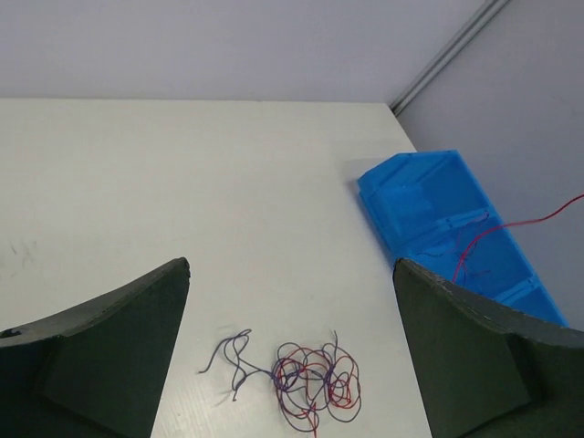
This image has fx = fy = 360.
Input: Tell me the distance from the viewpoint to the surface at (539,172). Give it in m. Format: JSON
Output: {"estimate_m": 0.747}
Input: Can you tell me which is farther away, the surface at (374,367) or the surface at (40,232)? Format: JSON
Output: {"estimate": "surface at (374,367)"}
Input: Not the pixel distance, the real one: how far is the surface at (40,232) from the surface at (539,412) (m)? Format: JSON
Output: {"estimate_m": 0.496}
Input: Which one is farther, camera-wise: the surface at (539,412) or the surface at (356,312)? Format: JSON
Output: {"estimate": "surface at (356,312)"}
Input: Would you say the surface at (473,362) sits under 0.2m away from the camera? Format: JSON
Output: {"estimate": true}
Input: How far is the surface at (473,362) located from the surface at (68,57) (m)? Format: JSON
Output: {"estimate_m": 0.570}
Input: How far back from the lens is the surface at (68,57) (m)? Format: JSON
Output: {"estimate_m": 0.466}
